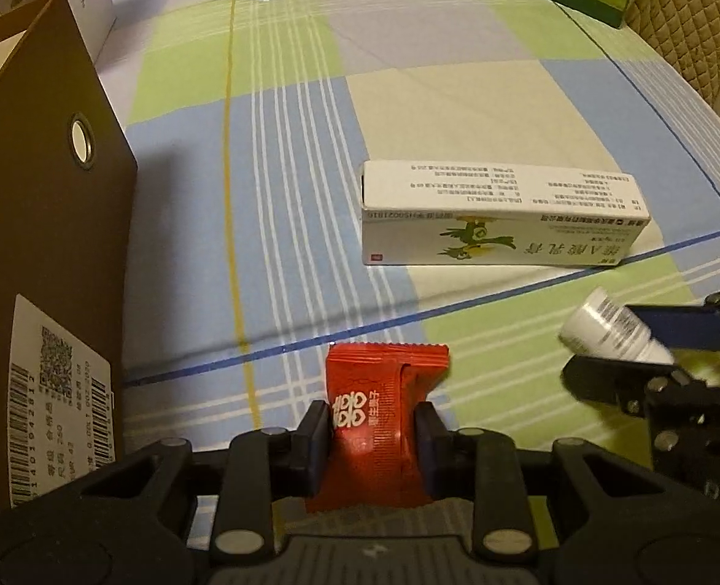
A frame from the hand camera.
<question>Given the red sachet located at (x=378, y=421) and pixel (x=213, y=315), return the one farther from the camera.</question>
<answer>pixel (x=213, y=315)</answer>
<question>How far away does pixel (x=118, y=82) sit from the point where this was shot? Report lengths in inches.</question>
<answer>11.0</answer>
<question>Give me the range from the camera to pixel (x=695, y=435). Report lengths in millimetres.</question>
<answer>93</answer>
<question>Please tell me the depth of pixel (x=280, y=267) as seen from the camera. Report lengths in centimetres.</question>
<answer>20.1</answer>
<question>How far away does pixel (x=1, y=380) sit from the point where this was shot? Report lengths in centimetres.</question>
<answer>9.0</answer>
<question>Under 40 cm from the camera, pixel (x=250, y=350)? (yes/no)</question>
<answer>yes</answer>
